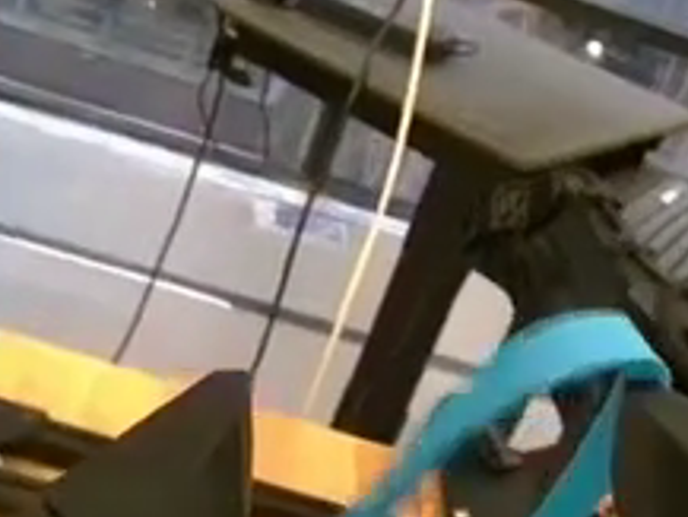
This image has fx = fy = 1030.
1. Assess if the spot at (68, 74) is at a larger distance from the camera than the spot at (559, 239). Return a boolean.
true
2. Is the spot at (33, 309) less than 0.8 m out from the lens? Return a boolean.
false
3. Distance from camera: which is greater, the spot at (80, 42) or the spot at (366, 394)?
Farther: the spot at (80, 42)
